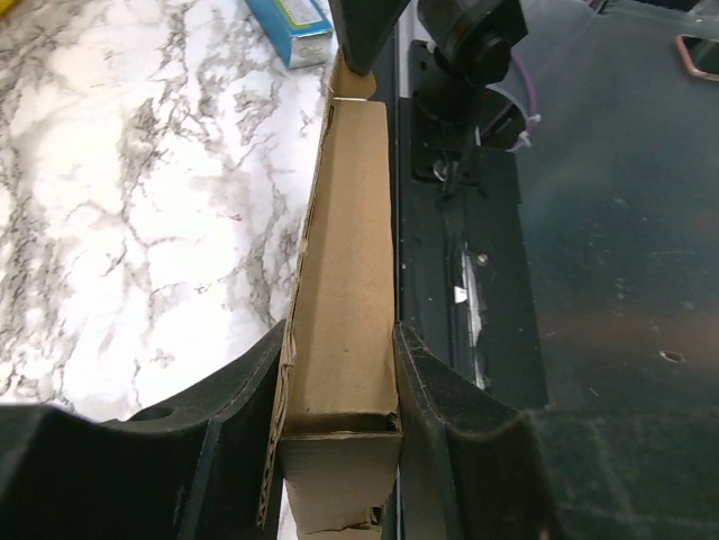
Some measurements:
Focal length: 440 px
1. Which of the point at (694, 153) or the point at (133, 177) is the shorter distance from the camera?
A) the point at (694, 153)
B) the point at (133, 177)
B
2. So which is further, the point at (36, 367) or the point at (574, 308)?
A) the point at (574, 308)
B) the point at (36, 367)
A
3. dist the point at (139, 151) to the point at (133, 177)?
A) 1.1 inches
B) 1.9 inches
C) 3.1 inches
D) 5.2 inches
A
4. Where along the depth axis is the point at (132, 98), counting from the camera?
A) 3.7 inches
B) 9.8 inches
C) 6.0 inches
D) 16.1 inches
D
